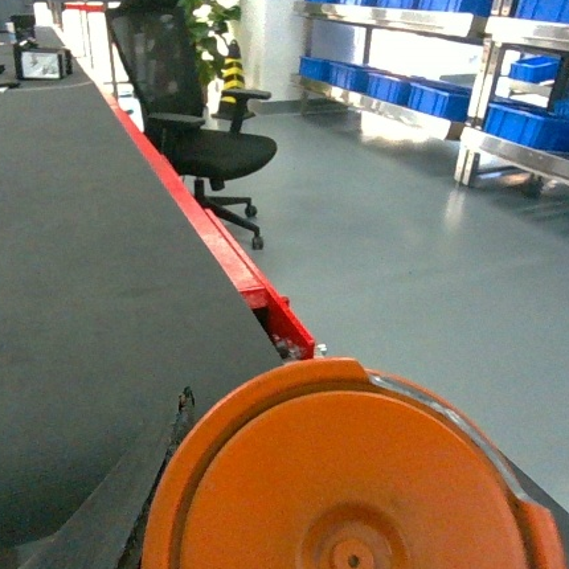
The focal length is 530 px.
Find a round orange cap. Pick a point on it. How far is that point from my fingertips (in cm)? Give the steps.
Where the fingertips would meet: pixel (294, 409), depth: about 10.1 cm
Round orange cap: pixel (343, 490), depth: about 6.5 cm
Ahead = object depth - fingertip depth = 6.5 - 10.1 = -3.6 cm
Right of the fingertips: about 0.3 cm
Down from the fingertips: about 0.2 cm
Distance = sqrt(ahead^2 + right^2 + down^2) = sqrt((-3.6)^2 + 0.3^2 + 0.2^2) = 3.6 cm
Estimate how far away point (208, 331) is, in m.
0.502
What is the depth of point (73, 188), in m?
0.823
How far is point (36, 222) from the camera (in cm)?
70.9
